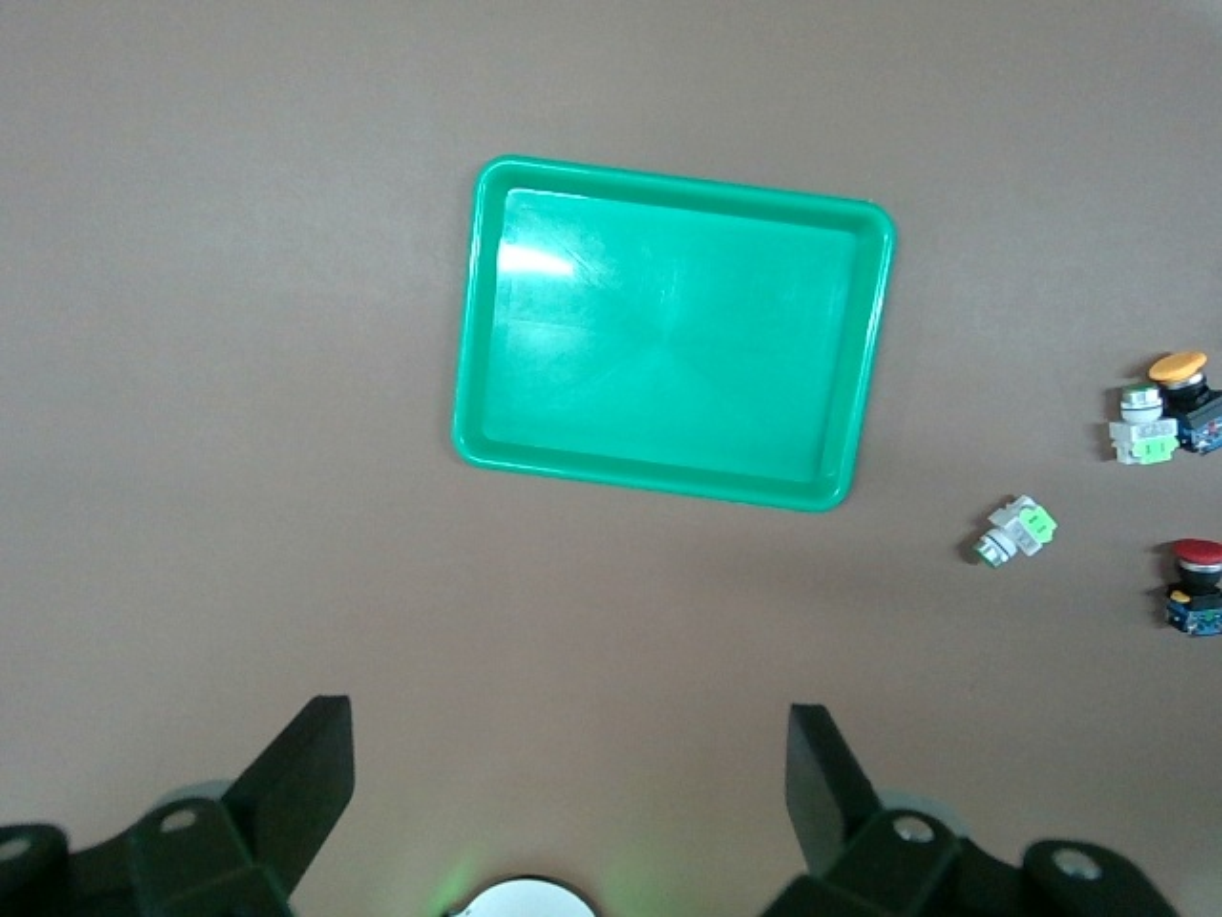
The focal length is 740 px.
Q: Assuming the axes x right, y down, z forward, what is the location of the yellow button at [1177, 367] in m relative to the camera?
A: (0.455, -0.080, 0.596)
